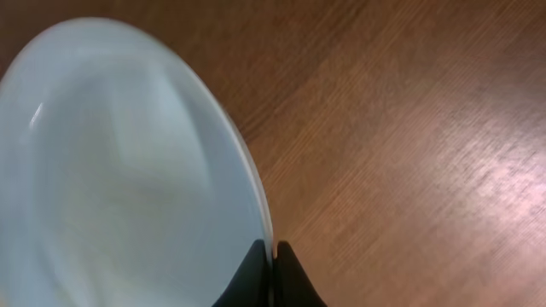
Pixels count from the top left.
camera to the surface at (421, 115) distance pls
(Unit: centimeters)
Estimated at 19.8 cm.

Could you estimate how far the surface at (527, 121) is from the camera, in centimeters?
Roughly 18.6 cm.

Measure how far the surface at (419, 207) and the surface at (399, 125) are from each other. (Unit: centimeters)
Close to 6.3 cm.

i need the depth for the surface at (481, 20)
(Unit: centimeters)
I'd estimate 18.6 cm.

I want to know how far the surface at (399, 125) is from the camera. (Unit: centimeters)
It's about 20.2 cm away.

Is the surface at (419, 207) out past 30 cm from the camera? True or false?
false

